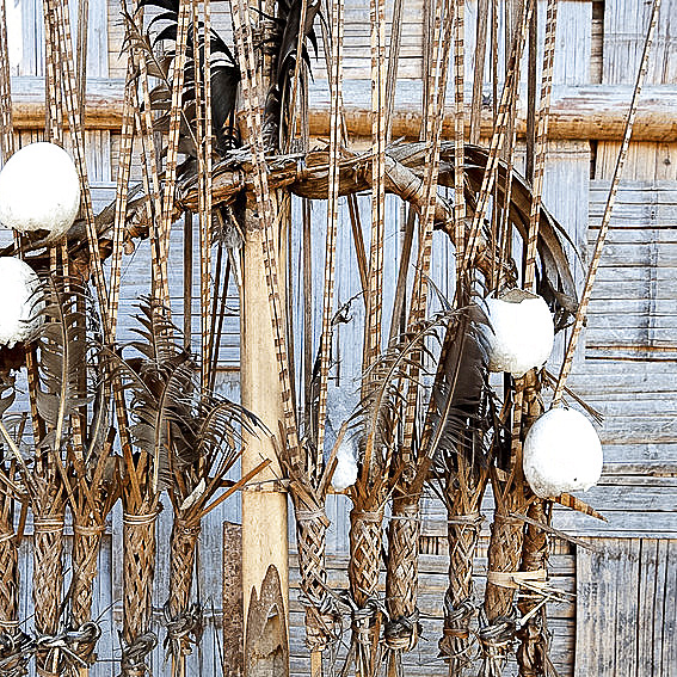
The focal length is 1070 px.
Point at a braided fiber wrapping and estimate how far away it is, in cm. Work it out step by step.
Location: (364, 582)
Opposite edges: (363, 674), (365, 510)
Size in the image = √((365 − 363)² + (674 − 510)²) = 164 px
Physical size ≈ 10.3 cm
Depth = focal length × physical size / size in the image = 1070 × 10.3 / 164 = 67.2 cm
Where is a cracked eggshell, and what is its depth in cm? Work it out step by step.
Location: (38, 190)
Opposite edges: (36, 231), (42, 141)
Size in the image = √((42 − 36)² + (231 − 141)²) = 90 px
Physical size ≈ 5.2 cm
Depth = focal length × physical size / size in the image = 1070 × 5.2 / 90 = 61.8 cm
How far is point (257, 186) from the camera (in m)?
0.64
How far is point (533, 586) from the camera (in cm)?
66.5
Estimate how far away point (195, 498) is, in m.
0.68
